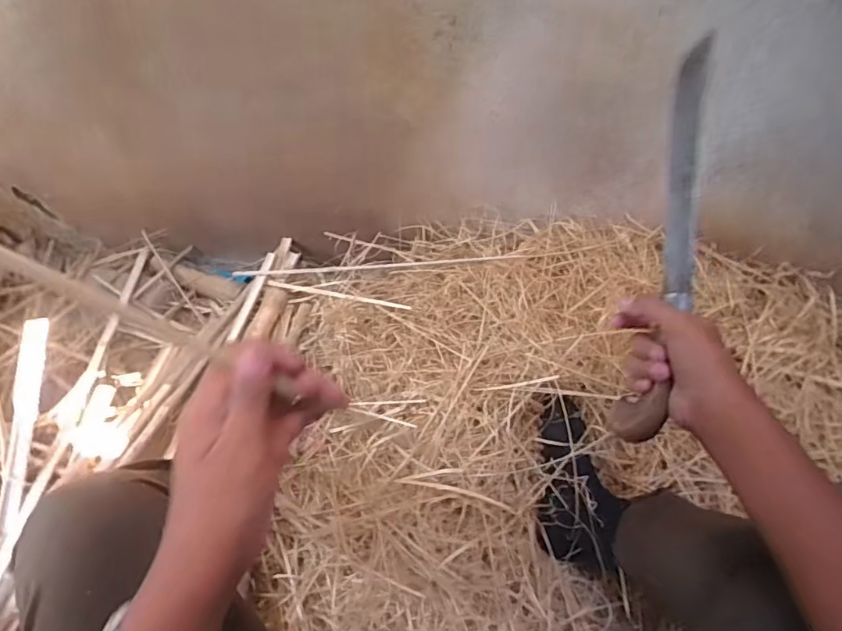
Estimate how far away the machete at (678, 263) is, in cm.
49.4
